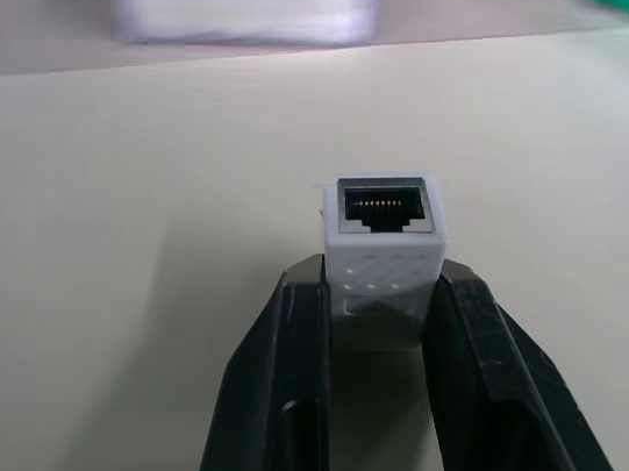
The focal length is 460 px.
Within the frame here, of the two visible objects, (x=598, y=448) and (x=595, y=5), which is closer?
(x=598, y=448)

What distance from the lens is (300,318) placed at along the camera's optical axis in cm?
6.9

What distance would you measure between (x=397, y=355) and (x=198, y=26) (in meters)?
0.147

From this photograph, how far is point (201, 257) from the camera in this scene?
0.108 meters

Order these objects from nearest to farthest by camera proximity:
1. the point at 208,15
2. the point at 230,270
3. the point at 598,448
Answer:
the point at 598,448
the point at 230,270
the point at 208,15

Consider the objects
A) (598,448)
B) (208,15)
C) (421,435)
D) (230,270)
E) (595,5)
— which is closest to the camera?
(598,448)

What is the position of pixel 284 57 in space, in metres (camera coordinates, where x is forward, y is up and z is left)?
(0.176, 0.067, 0.011)

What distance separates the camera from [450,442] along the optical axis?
6.9 centimetres

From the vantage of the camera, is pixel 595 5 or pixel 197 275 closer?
pixel 197 275

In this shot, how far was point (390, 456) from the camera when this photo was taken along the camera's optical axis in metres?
0.077

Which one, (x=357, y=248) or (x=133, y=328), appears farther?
(x=133, y=328)

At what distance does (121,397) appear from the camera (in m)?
0.086

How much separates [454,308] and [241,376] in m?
0.034

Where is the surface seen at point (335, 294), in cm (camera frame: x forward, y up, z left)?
(8.1, -1.0, -0.4)

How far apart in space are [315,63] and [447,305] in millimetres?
127

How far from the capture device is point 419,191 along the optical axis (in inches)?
3.09

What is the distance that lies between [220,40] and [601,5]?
19.3 centimetres

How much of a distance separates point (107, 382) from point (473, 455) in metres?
0.067

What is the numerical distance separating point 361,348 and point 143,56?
141 mm

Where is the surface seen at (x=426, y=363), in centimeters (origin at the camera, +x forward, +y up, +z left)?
(8.4, -2.4, -2.1)

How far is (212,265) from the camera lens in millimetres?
106

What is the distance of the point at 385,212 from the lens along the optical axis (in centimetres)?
8.0

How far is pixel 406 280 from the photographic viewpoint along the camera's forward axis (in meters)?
0.078
